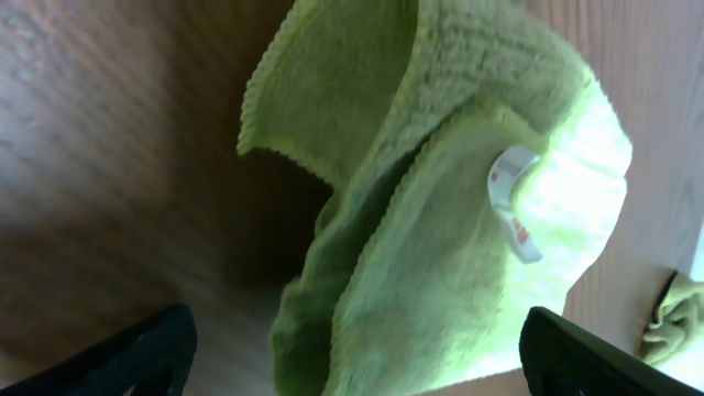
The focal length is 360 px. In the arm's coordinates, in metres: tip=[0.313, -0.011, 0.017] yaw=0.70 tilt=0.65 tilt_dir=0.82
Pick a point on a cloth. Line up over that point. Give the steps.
Cloth: at (441, 220)
Going straight down, the gripper lands at: (351, 324)
Error right in the picture ≈ 0.028 m
Error up in the picture ≈ 0.024 m
Picture right, in the arm's axes = (cos(yaw), sin(yaw)) = (cos(0.70), sin(0.70)) = (0.765, 0.644)
Picture up, in the arm's axes = (-sin(yaw), cos(yaw)) = (-0.644, 0.765)
Move = error right · picture right + error up · picture up = 0.028 · (0.765, 0.644) + 0.024 · (-0.644, 0.765) = (0.006, 0.036) m
Goal = tip + move = (0.313, -0.011) + (0.006, 0.036) = (0.319, 0.025) m
Length of the move = √(0.006² + 0.036²) = 0.036 m
Lined up before the move (within 0.02 m)? 0.036 ≥ 0.02, so no
